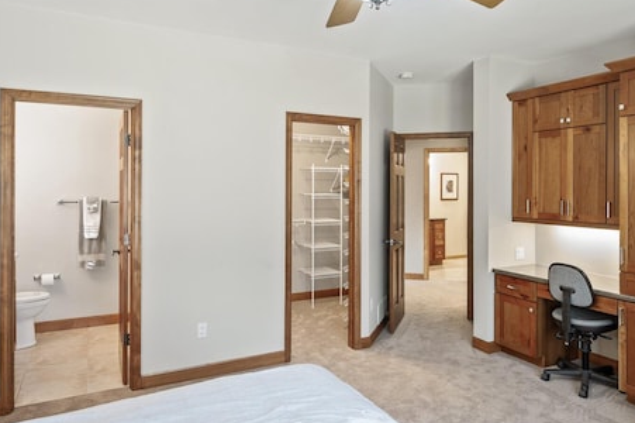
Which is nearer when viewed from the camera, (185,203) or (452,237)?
(185,203)

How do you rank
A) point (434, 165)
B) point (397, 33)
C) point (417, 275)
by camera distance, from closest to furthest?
1. point (397, 33)
2. point (417, 275)
3. point (434, 165)

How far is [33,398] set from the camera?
3.48 metres

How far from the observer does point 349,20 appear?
7.33ft

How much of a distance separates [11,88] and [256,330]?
2.44 m

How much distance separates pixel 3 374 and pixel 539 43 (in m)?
4.53

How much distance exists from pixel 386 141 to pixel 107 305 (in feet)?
11.3

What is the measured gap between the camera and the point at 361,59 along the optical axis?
4183 millimetres

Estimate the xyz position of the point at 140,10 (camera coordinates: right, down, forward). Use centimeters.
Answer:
(-118, -135, 318)

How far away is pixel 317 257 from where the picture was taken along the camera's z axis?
651 centimetres

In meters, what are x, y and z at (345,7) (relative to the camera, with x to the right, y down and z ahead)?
(0.13, -0.93, 2.09)

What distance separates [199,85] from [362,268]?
2119 mm

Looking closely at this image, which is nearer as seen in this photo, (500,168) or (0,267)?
(0,267)

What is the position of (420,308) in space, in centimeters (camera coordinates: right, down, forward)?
(130, 120, 583)

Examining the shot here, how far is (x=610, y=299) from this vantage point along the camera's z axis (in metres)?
3.15

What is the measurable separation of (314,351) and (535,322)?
1.92 meters

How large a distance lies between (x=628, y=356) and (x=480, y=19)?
250 cm

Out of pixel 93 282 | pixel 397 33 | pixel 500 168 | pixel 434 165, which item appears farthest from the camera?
pixel 434 165

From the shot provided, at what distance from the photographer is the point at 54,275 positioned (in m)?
4.96

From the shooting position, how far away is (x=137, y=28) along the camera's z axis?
3.45 metres

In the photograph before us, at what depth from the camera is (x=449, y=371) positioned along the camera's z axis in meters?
3.75

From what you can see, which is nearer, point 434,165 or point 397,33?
point 397,33

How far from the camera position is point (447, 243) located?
30.1ft
